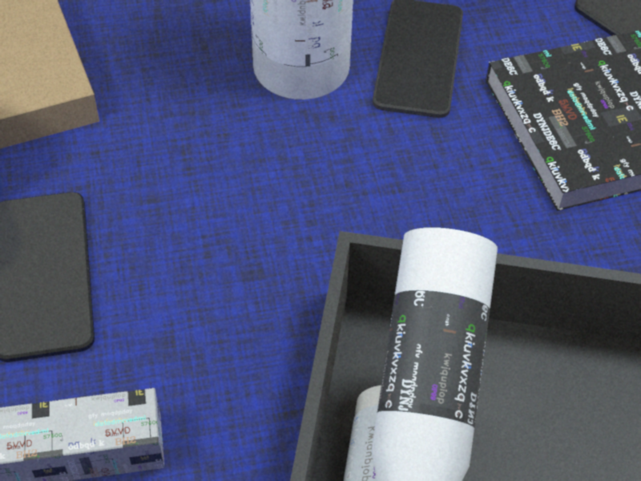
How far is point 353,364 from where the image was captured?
827 mm

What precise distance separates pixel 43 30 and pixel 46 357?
319 mm

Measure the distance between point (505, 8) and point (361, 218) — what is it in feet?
0.965

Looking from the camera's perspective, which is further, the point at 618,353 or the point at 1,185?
the point at 1,185

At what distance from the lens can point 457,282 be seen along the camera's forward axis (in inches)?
26.64

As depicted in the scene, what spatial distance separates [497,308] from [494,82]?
0.247 meters

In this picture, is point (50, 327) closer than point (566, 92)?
Yes

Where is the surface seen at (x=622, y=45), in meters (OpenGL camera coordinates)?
(0.273, 0.176, -1.005)

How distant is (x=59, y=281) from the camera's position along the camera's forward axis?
2.824ft

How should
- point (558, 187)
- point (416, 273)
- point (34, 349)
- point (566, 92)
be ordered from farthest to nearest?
1. point (566, 92)
2. point (558, 187)
3. point (34, 349)
4. point (416, 273)

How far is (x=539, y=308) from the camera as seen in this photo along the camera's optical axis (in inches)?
32.70

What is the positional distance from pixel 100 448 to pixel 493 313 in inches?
12.13

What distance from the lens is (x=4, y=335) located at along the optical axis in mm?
831

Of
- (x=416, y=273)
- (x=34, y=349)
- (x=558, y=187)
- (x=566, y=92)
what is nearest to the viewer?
(x=416, y=273)

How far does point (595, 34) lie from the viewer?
1048 millimetres

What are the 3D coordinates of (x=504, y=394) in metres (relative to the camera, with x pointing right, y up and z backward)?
(0.134, -0.112, -0.814)

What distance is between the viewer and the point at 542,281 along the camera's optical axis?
80.4cm

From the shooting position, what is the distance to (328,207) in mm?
919

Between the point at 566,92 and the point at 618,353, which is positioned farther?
the point at 566,92

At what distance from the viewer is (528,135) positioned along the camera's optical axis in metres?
0.947

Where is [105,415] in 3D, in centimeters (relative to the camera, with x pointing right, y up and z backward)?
(-14.6, -11.9, -75.7)

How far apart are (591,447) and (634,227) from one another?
210mm

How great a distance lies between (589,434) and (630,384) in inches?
2.16
